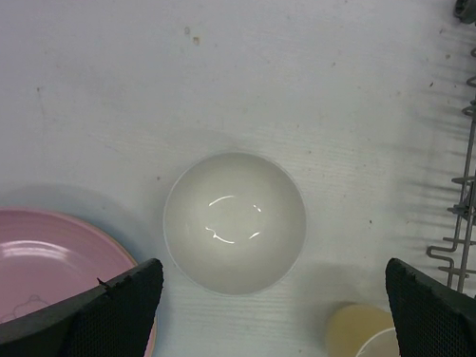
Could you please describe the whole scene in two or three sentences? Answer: A pale, slightly marked surface is seen from above, with a round off-white bowl near the middle and part of a pink dish at the lower left. A dark wire rack runs along the right edge, and part of a round yellowish item shows at the bottom right. Two black gripper fingers reach in from the bottom corners.
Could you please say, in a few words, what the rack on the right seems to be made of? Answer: Metal wire, it seems
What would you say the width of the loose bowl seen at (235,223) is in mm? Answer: It's about 119 mm across.
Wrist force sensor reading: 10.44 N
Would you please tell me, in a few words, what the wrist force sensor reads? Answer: 10.44 N
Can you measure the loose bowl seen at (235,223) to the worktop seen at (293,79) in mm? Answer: Somewhere around 151 mm.
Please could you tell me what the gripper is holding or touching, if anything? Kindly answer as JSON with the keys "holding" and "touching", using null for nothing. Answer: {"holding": null, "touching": null}
